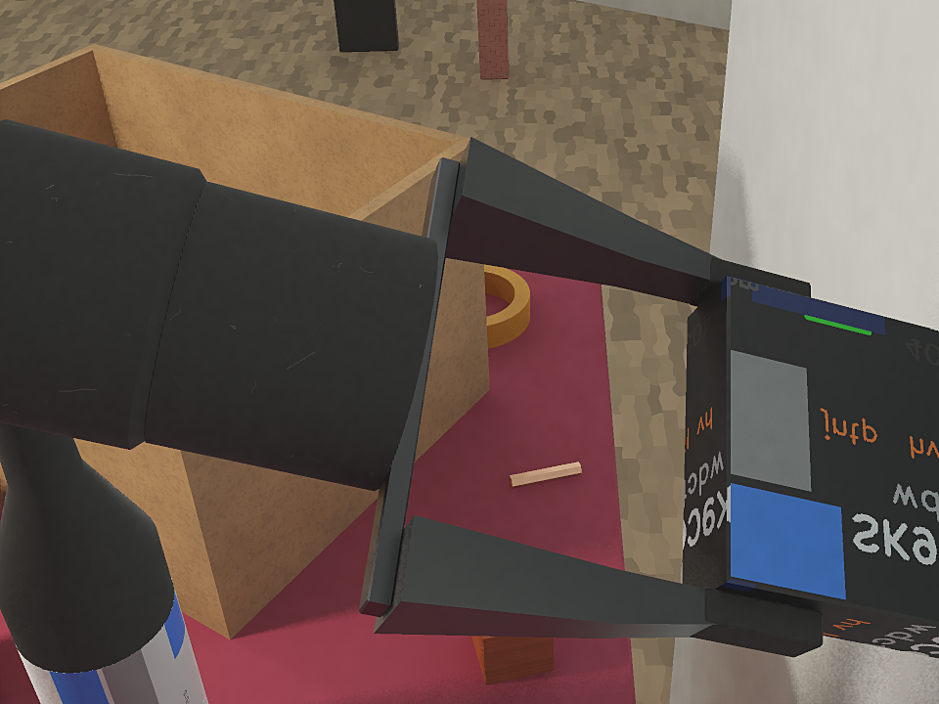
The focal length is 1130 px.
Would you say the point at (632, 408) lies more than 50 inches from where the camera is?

yep

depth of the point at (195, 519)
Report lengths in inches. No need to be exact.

approx. 26 inches

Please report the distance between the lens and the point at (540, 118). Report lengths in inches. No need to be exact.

approx. 123 inches

